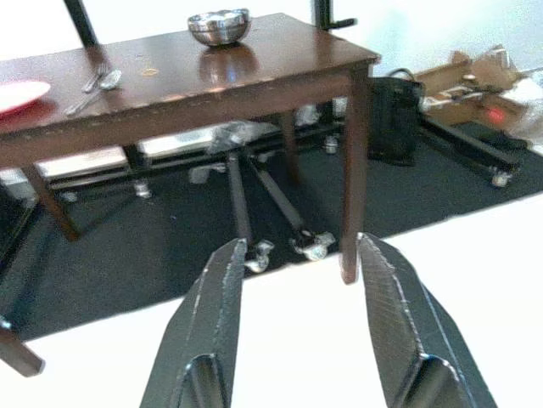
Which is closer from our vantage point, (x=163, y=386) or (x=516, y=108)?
(x=163, y=386)

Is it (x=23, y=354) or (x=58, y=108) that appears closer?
(x=58, y=108)

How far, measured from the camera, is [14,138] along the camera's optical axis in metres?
0.535

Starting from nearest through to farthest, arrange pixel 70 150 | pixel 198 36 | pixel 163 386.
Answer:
pixel 163 386 < pixel 70 150 < pixel 198 36

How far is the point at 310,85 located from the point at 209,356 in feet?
1.955

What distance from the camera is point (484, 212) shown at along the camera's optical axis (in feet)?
3.801

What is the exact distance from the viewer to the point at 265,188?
4.158 ft

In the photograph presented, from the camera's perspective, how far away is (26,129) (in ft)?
1.752

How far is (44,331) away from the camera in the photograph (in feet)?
3.213

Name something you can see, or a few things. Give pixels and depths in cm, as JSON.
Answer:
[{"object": "steel bowl", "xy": [219, 25], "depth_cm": 77.6}]

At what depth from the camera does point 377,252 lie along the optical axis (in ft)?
0.313

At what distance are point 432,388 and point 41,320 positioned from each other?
48.35 inches

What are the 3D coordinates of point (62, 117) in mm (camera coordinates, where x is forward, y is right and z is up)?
(553, -347, 137)

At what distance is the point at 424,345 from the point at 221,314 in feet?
0.139

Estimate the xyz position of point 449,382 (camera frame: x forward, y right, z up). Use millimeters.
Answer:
(64, 33, -34)

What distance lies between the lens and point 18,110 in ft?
1.966

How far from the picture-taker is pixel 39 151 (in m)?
0.558
